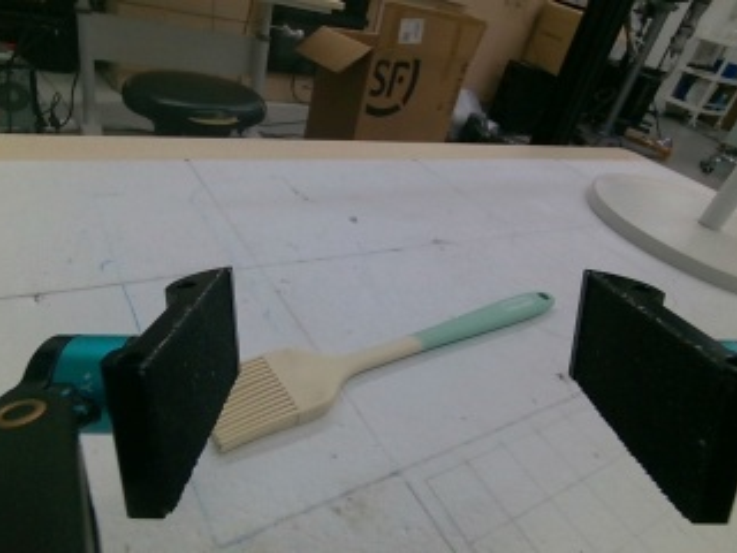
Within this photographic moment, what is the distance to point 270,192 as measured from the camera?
326 mm

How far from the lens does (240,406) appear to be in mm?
174

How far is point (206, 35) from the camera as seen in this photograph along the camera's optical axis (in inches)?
69.55

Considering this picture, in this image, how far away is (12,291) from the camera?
0.197 metres

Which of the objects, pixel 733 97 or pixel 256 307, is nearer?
pixel 256 307

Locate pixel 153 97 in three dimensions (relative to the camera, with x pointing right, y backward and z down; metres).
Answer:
(-0.452, -1.034, -0.374)

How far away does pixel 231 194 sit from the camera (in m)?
0.310

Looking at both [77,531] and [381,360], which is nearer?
[77,531]

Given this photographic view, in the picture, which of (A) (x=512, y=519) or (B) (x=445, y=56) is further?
(B) (x=445, y=56)

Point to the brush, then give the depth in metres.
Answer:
(365,365), 0.209 metres

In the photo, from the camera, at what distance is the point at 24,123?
4.393ft

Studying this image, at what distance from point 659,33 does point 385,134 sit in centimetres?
259.1

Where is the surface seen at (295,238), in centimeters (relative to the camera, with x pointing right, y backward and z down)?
(-4.1, -28.4, -2.2)

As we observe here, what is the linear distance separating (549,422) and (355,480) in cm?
9.1

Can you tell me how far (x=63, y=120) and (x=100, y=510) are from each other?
1.956 metres

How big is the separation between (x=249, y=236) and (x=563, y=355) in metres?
0.176

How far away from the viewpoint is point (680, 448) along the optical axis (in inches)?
2.95

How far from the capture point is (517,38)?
328.3cm
